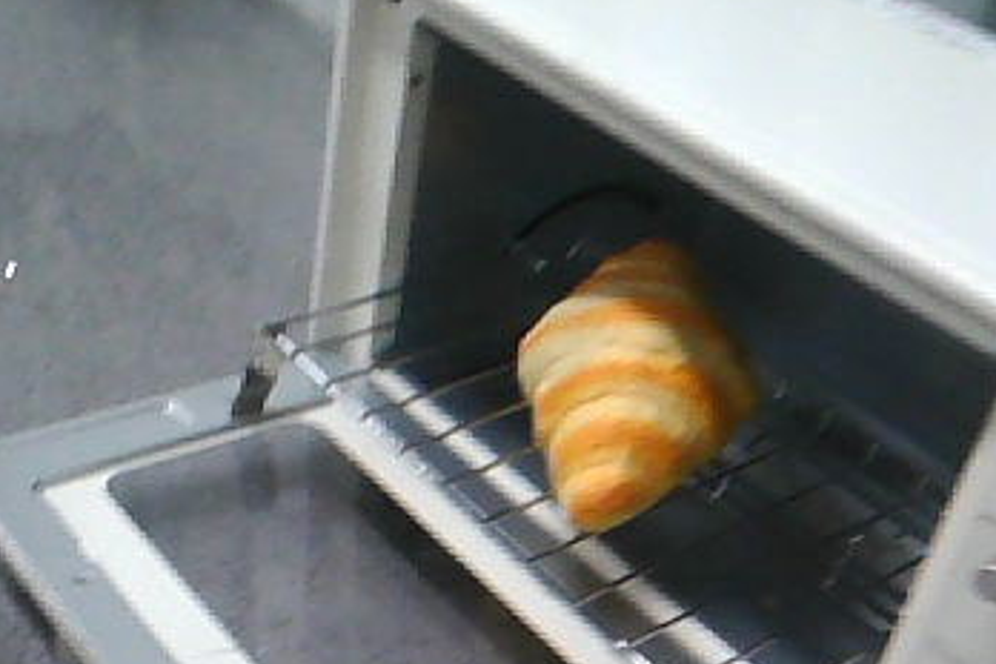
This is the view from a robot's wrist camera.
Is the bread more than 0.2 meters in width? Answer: no
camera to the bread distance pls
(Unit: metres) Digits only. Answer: 0.464
